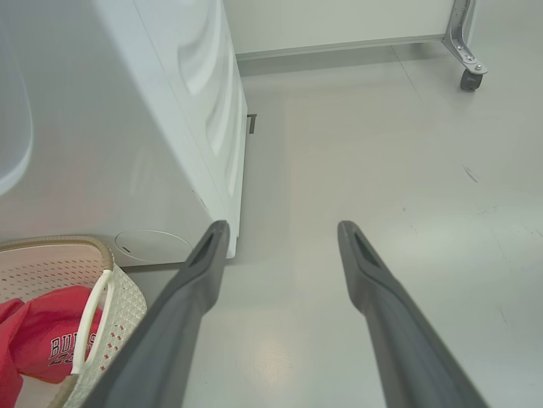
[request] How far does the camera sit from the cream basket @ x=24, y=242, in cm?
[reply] 37.8 cm
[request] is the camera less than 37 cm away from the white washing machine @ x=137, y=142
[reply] yes
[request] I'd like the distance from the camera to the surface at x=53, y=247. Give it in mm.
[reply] 382 mm
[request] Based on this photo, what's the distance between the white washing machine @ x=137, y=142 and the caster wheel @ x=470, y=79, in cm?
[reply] 80.2 cm
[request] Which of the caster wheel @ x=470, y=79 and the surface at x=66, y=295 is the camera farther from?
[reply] the caster wheel @ x=470, y=79
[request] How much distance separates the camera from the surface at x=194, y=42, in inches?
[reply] 14.7 in
